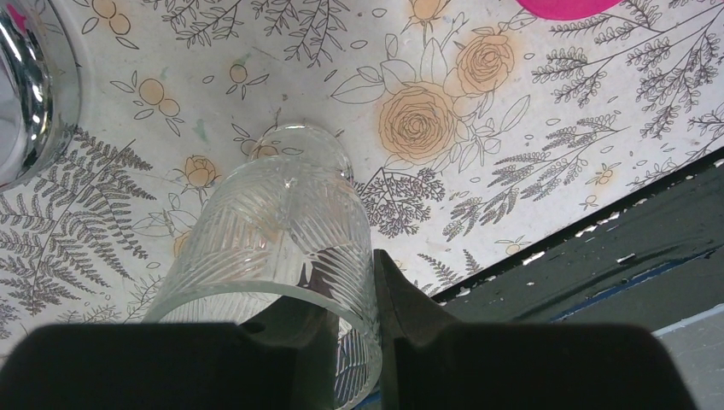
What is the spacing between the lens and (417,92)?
0.17 metres

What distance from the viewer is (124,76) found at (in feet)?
0.55

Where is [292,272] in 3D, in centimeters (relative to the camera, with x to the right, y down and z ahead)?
(-1.8, 1.6, 9.4)

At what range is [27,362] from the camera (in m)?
0.03

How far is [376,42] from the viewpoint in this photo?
16.3 cm

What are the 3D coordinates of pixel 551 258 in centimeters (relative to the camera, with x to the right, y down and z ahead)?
(11.9, 3.1, 23.0)

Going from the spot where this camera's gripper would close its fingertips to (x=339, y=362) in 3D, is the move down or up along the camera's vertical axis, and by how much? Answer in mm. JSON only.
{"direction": "down", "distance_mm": 33}

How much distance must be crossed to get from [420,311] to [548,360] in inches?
2.10

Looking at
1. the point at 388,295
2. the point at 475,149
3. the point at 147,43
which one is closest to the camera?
the point at 388,295

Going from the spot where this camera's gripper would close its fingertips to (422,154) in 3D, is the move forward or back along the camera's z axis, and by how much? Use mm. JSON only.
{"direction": "forward", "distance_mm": 43}

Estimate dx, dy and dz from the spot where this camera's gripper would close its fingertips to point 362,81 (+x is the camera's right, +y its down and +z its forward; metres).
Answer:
(0.001, -0.078, 0.023)

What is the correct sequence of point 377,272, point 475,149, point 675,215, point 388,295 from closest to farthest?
point 388,295 → point 377,272 → point 475,149 → point 675,215

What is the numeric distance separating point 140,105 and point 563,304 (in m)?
0.28

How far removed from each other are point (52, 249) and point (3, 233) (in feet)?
0.08

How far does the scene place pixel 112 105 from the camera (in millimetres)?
175

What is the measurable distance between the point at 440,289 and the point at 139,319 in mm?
207

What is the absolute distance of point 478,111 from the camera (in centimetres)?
18.1

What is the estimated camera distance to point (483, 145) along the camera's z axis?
0.19m

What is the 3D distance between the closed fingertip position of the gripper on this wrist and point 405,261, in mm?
87

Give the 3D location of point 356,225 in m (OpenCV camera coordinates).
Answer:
(-0.003, 0.006, 0.132)

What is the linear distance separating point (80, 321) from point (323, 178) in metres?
0.23

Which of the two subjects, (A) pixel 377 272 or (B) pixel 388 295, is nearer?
(B) pixel 388 295

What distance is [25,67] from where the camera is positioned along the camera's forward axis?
149mm

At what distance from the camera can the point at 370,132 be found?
18.5 centimetres

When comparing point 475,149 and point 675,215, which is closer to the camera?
point 475,149

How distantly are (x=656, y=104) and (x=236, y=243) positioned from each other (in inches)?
8.18

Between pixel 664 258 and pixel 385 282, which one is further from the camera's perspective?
pixel 664 258
